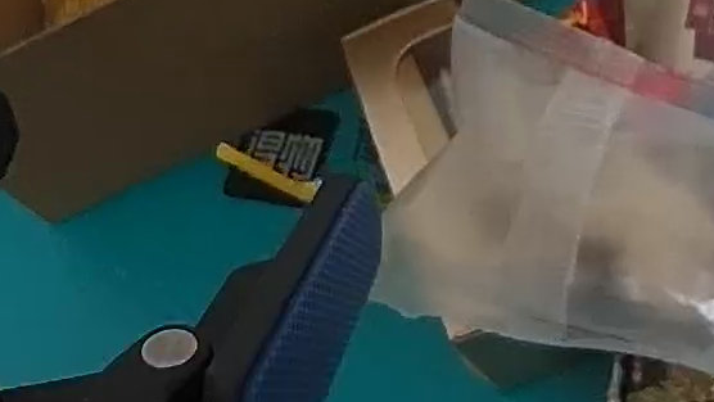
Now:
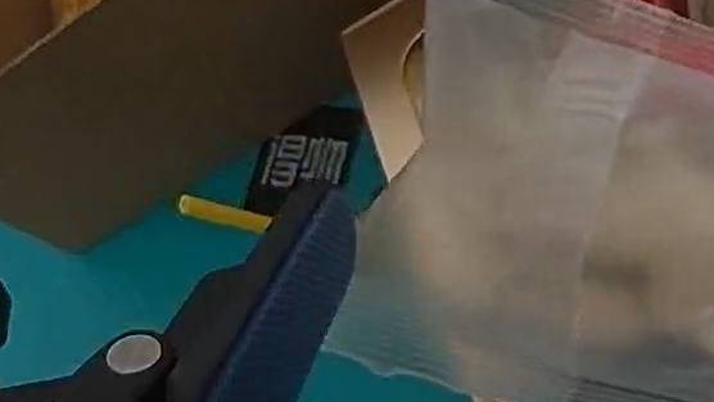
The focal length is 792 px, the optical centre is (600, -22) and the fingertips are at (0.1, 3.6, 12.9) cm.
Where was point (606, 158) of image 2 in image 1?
[593, 165]
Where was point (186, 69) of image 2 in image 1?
[199, 60]
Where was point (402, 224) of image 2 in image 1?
[420, 211]
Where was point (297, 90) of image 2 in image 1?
[283, 91]
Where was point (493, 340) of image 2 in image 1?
[490, 303]
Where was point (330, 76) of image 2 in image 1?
[316, 79]
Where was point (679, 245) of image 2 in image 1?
[645, 232]
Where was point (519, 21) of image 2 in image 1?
[527, 58]
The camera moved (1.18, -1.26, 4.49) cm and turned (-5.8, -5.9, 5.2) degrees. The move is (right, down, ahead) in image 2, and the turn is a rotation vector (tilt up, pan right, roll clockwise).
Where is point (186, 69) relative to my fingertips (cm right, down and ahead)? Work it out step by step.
Same point in image 1: (199, 60)
Lens distortion: noticeable, but triangulation still works here
Corrected for the turn = (199, 60) rotated by (5.8, 5.9, -5.2) degrees = (304, 8)
Parallax in x = 304 - 186 = 118 px
Pixels from centre = 304 - 600 = -296 px
Depth = (focal length * move right - pixels from centre * move ahead) / parallax = (792 * 1.18 - (-296) * 4.49) / 118 = (934.56 - (-1329.04)) / 118 = 2263.6 / 118 = 19.2 cm
Right of the camera ~ -11.2 cm
Down from the camera ~ 2.5 cm
From the fingertips = (right, down, depth) - fingertips = (-11.2, 2.5, 19.2) - (0.1, 3.6, 12.9) = (-11.3, -1.1, 6.3) cm
Would closing now pinch that exact spot? no
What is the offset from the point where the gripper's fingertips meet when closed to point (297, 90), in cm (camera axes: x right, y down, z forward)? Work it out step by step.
Same point in image 1: (283, 91)
Lens distortion: noticeable, but triangulation still works here
Corrected for the turn = (283, 91) rotated by (5.8, 5.9, -5.2) degrees = (384, 31)
Parallax in x = 384 - 297 = 87 px
Pixels from centre = 384 - 600 = -216 px
Depth = (focal length * move right - pixels from centre * move ahead) / parallax = (792 * 1.18 - (-216) * 4.49) / 87 = (934.56 - (-969.84)) / 87 = 1904.4 / 87 = 21.9 cm
Right of the camera ~ -8.9 cm
Down from the camera ~ 3.3 cm
From the fingertips = (right, down, depth) - fingertips = (-8.9, 3.3, 21.9) - (0.1, 3.6, 12.9) = (-9.0, -0.3, 9.0) cm
Would closing now pinch that exact spot? no
